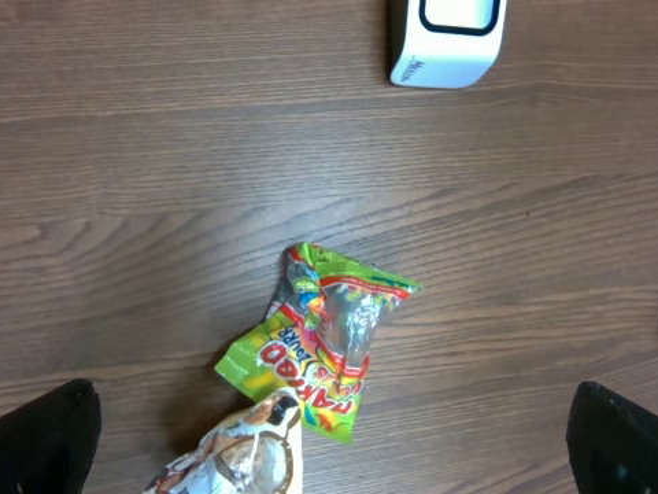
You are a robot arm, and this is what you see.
Q: Along the approach axis, how far is the white scanner ahead of the jaws?
Options: 34.4 centimetres | 59.5 centimetres | 19.9 centimetres | 102.9 centimetres
A: 34.4 centimetres
Q: Along the approach axis, how far is the colorful candy bag at (303, 351) ahead of the jaws?
Options: 22.2 centimetres | 11.0 centimetres
A: 22.2 centimetres
Q: In the photo, does the white scanner appear to the left of the hand?
Options: No | Yes
A: No
